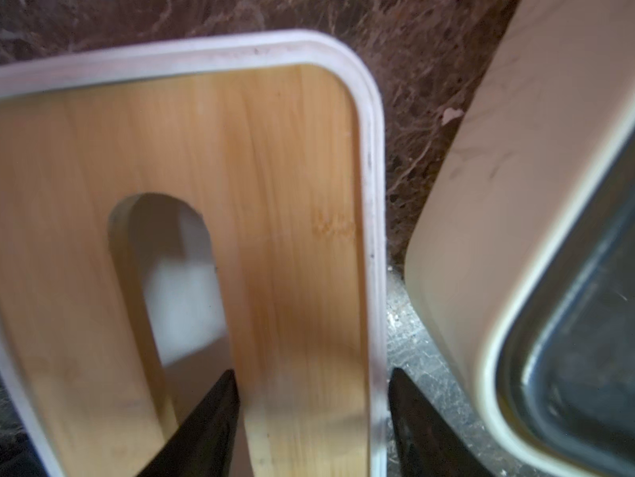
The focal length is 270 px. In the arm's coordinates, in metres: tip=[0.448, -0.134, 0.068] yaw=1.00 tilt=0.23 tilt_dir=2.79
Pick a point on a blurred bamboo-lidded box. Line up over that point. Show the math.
Blurred bamboo-lidded box: at (267, 165)
Where the gripper would land: (311, 382)
Offset right in the picture ~ -0.011 m
Offset up in the picture ~ 0.070 m
Picture right, in the arm's axes = (cos(yaw), sin(yaw)) = (cos(1.00), sin(1.00)) = (0.540, 0.841)
Picture up, in the arm's axes = (-sin(yaw), cos(yaw)) = (-0.841, 0.540)
Move = offset right * picture right + offset up * picture up = -0.011 * (0.540, 0.841) + 0.070 * (-0.841, 0.540) = (-0.065, 0.029) m
Goal = tip + move = (0.448, -0.134) + (-0.065, 0.029) = (0.383, -0.105) m
Distance to move = sqrt((-0.065)**2 + 0.029**2) = 0.071 m
Lined up before moving (within 0.02 m)? 0.071 >= 0.02, so no
